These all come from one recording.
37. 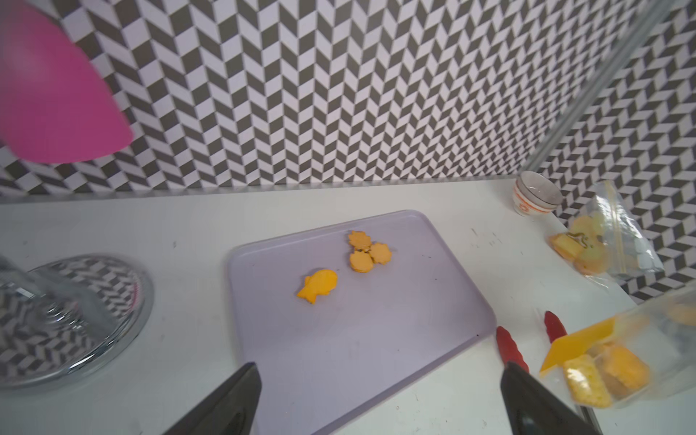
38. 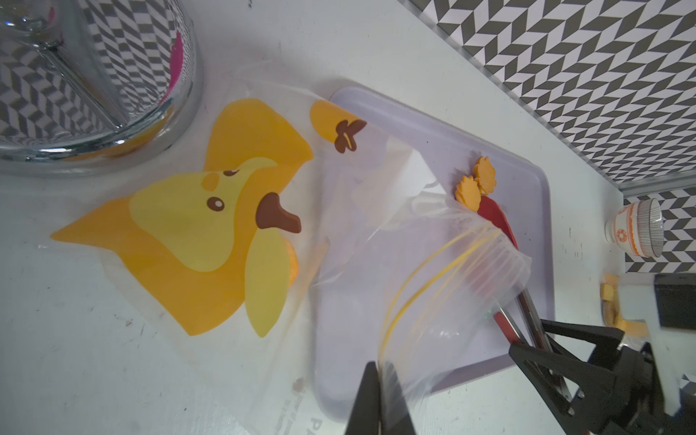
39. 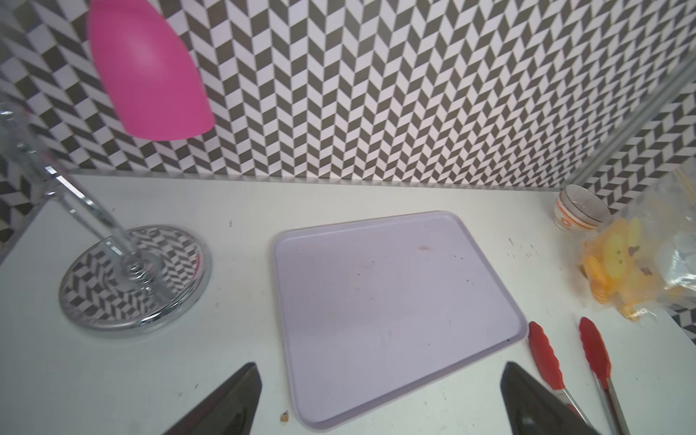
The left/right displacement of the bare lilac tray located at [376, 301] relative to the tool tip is 24mm to the right.
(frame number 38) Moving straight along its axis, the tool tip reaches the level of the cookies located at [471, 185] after 237mm.
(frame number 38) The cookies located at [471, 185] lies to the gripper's right.
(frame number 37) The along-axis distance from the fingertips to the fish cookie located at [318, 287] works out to 231mm.
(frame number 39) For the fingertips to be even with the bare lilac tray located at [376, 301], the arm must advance 230mm.
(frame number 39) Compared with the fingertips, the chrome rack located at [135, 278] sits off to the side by 285mm to the left.
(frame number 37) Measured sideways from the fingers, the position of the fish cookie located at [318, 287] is 66mm to the left.
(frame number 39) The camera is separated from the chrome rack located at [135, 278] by 306mm.
